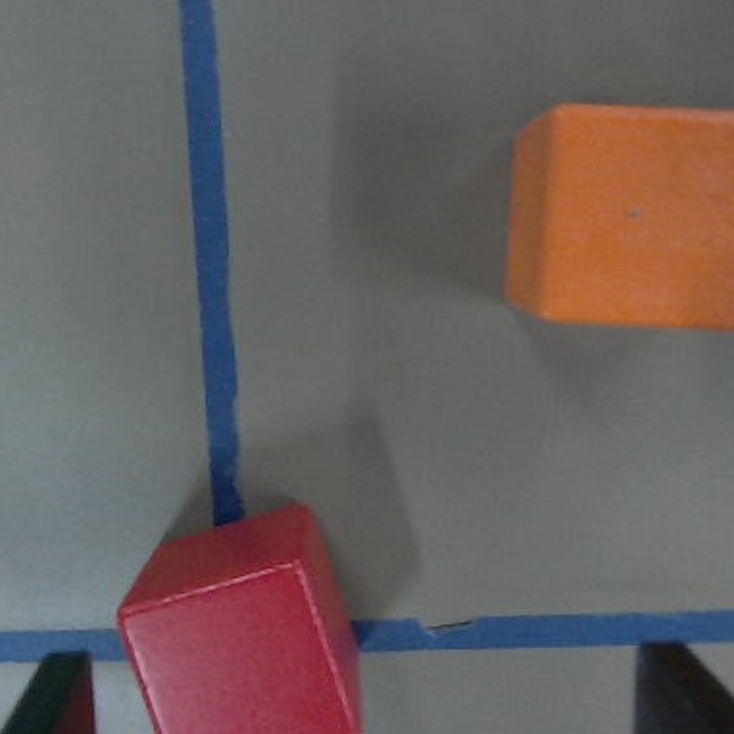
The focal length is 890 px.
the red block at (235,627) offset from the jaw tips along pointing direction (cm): 5.6
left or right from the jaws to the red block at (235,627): left
